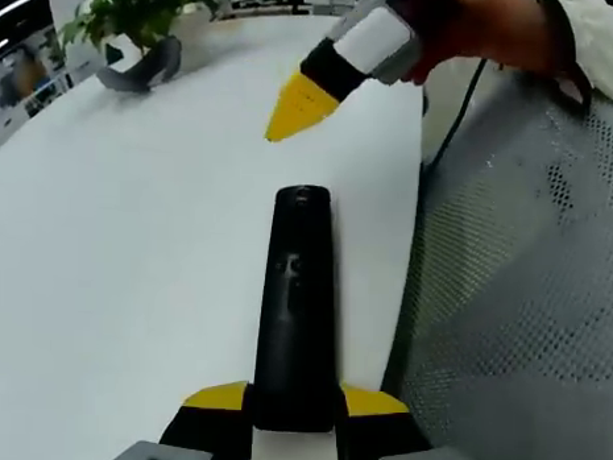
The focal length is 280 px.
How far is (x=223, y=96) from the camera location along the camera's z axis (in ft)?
1.119

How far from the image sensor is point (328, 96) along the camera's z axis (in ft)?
0.394

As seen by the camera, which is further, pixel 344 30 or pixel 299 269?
pixel 299 269

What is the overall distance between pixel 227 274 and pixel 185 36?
0.534m

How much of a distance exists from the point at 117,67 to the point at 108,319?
95.6 cm

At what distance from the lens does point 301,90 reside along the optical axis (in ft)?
0.400

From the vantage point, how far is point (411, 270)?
170 millimetres

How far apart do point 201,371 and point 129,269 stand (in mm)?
91

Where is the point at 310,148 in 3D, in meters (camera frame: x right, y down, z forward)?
(0.004, -0.075, 0.248)

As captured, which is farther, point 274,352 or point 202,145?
point 202,145

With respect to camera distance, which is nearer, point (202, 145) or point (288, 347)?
point (288, 347)

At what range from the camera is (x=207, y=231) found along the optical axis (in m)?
0.185

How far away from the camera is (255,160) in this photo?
0.777 ft

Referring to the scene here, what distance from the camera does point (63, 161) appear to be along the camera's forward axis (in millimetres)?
276

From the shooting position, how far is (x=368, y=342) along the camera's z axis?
0.443 ft

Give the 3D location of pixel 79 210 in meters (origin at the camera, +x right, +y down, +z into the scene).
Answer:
(-0.222, -0.023, 0.207)

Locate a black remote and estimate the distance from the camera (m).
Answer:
(294, 302), 0.118 m

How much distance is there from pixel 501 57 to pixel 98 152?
16.39 inches
